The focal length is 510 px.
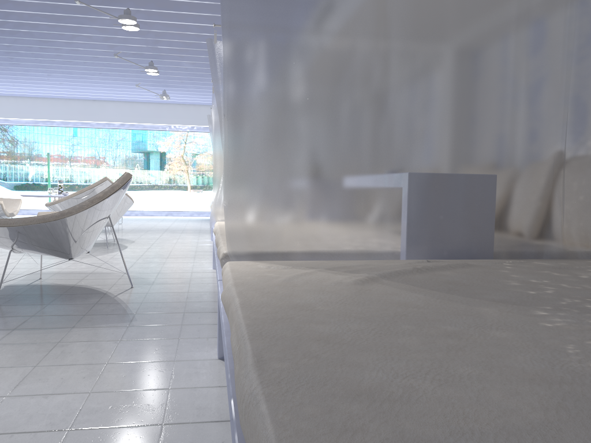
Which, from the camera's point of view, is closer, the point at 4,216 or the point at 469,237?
the point at 469,237

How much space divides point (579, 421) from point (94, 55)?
25.1 feet

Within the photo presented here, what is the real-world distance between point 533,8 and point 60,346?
245cm

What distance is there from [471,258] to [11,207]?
6145mm

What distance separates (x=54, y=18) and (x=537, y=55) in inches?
209

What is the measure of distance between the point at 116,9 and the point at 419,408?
5.82 metres

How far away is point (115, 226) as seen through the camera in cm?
835

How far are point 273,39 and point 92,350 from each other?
4.73 feet

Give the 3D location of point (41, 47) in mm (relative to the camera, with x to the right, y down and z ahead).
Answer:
(-3461, -2369, 6968)

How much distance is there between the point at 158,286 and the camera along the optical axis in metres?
3.41

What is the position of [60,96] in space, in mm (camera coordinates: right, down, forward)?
(-4882, -2594, 10625)

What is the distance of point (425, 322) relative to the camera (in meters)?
1.06

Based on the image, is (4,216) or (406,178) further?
(4,216)

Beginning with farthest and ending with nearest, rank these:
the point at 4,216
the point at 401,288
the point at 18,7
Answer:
the point at 4,216 → the point at 18,7 → the point at 401,288

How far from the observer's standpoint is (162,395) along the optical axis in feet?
5.37

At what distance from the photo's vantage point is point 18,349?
2065 mm

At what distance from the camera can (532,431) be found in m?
0.57

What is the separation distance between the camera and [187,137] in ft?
42.2

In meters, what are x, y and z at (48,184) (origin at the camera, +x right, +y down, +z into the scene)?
(-5.98, -0.89, 12.40)

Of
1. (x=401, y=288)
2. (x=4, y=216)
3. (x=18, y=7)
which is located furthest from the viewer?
(x=4, y=216)

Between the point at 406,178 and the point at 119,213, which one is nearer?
the point at 406,178

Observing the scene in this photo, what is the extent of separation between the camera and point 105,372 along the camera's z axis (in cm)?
183

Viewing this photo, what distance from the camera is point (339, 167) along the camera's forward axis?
2073 mm
